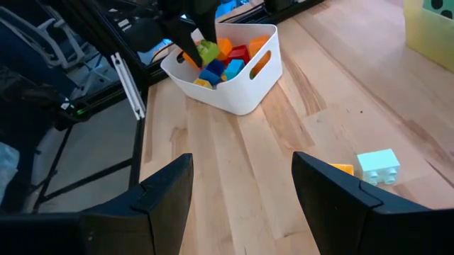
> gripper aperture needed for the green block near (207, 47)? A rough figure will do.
32 mm
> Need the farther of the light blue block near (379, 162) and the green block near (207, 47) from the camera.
the green block
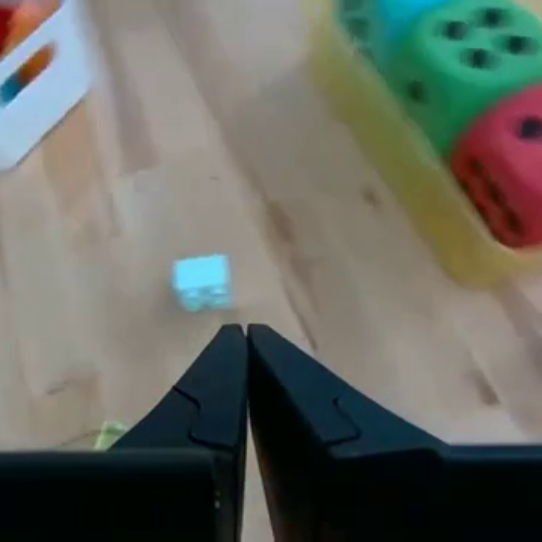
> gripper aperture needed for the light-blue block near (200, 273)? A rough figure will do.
33 mm
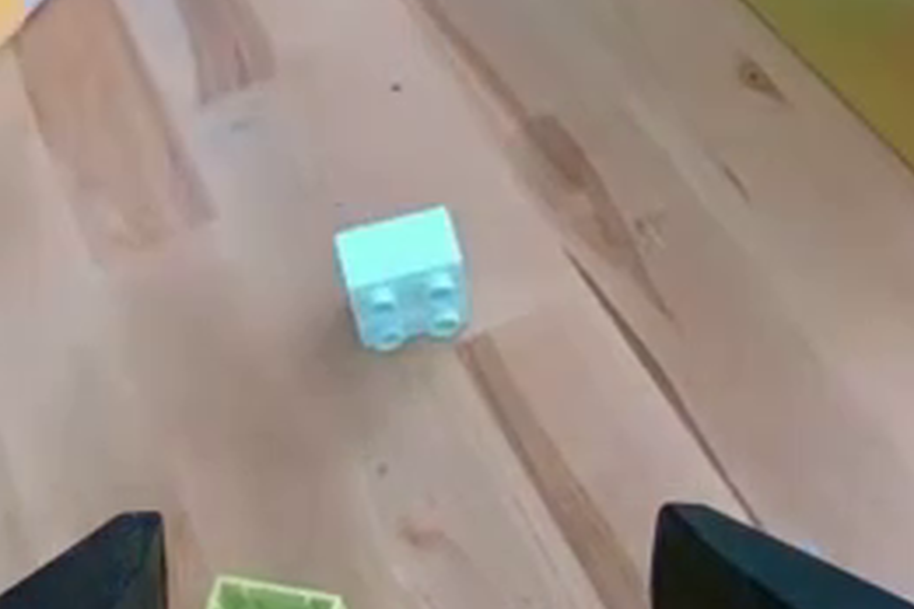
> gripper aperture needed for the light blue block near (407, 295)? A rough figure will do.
31 mm
